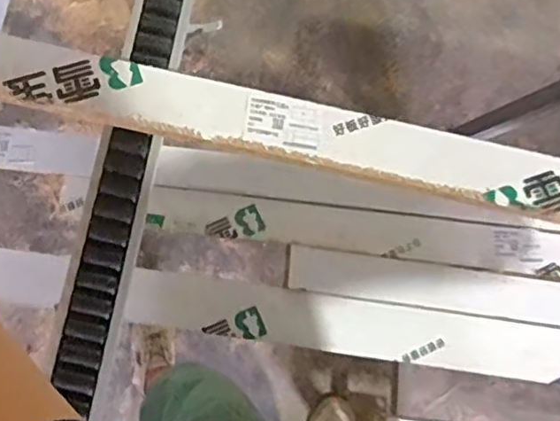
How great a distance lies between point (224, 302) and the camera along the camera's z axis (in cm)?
69.1

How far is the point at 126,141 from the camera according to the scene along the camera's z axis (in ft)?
1.514

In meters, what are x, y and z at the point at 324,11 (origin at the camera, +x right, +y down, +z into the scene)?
(0.113, -0.546, 1.613)

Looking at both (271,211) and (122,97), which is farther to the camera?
(271,211)

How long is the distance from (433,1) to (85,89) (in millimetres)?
1440

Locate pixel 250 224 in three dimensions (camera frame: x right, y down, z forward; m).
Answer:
(-0.038, 0.015, 0.691)

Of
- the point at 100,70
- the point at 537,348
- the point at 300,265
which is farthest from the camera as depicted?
the point at 537,348

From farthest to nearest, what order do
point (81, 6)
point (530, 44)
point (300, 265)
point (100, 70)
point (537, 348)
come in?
point (530, 44), point (81, 6), point (537, 348), point (300, 265), point (100, 70)

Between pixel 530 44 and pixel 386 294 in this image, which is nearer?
pixel 386 294

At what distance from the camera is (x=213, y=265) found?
2.222 ft

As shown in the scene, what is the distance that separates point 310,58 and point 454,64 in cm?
38.8

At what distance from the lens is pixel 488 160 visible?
51.9cm

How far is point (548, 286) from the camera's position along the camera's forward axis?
2.569ft

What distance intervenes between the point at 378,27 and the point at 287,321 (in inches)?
45.45

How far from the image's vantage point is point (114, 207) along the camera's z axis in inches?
17.96

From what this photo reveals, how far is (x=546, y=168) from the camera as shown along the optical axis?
532 millimetres

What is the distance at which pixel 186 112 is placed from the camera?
45.2 centimetres

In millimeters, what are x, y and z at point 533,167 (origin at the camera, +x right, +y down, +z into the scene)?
(196, -38, 530)

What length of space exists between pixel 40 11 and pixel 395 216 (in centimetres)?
117.0

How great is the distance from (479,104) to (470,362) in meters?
1.106

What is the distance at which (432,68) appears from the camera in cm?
167.3

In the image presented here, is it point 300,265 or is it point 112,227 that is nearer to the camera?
point 112,227

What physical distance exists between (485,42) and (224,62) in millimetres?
707
